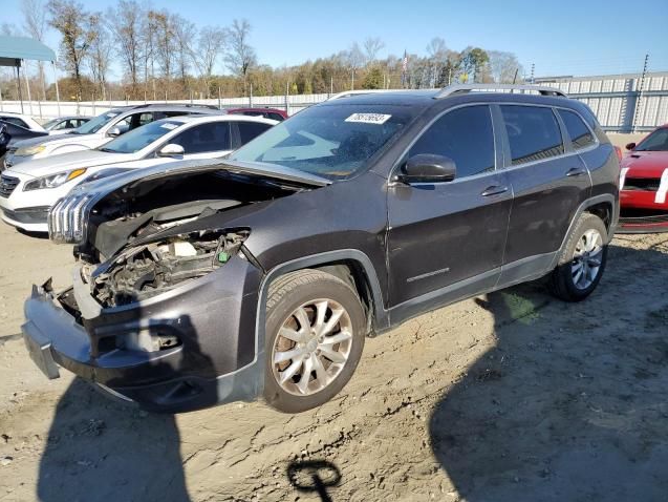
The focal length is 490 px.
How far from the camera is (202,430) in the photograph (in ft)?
9.34

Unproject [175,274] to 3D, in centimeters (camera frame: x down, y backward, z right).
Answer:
(12, -248, -80)

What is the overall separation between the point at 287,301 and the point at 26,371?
213 centimetres

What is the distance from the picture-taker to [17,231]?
7.27 metres

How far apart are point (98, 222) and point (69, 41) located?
5275cm

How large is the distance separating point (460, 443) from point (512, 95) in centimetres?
280

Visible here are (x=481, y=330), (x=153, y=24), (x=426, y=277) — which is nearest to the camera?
(x=426, y=277)

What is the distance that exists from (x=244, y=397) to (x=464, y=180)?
209cm

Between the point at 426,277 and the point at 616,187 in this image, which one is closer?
the point at 426,277

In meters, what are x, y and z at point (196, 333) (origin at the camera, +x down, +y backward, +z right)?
(0.39, -2.35, -0.66)

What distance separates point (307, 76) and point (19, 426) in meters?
56.2

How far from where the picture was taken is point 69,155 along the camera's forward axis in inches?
282

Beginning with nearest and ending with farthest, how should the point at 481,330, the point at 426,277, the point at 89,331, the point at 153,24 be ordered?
the point at 89,331 → the point at 426,277 → the point at 481,330 → the point at 153,24

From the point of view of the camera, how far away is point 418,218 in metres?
3.19

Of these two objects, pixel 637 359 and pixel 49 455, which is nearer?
pixel 49 455

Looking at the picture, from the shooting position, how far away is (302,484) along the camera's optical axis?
243 centimetres

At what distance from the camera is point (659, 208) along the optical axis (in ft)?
21.5

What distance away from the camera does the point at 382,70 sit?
48130 mm

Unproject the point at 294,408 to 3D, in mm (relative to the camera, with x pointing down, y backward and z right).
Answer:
(914, -2867, -232)

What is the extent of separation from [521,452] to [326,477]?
106 centimetres

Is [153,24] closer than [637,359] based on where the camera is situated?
No

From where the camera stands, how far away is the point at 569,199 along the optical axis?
426 centimetres

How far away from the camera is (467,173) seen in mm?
3532
